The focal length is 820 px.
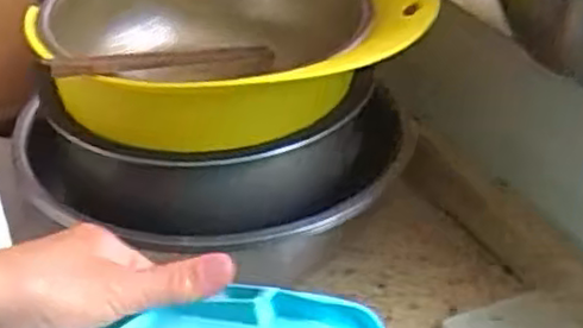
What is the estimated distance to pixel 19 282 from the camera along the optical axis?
1.157 ft

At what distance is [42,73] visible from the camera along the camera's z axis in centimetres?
65.7

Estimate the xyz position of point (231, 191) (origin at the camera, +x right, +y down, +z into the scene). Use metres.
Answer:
(-0.042, 0.019, 0.570)

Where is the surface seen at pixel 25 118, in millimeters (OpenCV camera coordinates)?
(-195, -35, 583)

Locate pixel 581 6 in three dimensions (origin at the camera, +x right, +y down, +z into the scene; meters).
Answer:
(0.150, -0.082, 0.477)

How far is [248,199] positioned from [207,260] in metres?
0.178

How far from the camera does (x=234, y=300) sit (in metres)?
0.388

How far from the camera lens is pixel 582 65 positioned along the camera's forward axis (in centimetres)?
51.3

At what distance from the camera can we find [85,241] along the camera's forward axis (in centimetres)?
39.6

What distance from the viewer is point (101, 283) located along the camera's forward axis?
0.373m

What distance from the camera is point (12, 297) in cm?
34.8

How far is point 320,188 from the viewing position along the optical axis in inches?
22.51

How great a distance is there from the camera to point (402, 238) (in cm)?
63.5
